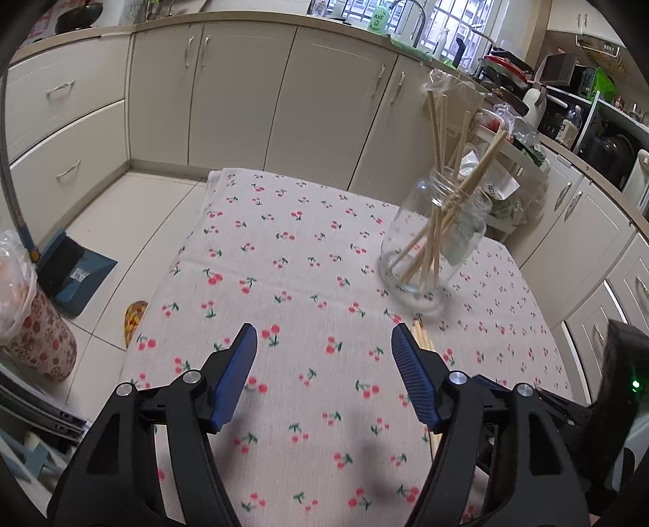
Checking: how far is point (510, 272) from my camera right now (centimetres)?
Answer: Approximately 34.4 cm.
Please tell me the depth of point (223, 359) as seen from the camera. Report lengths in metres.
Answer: Close to 0.088 m.
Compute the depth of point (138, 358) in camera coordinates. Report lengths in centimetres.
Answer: It's 12.4 cm away.
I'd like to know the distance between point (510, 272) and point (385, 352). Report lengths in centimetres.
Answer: They're about 31.7 cm apart.
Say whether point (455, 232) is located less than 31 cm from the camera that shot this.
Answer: Yes.
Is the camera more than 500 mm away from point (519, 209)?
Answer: Yes.
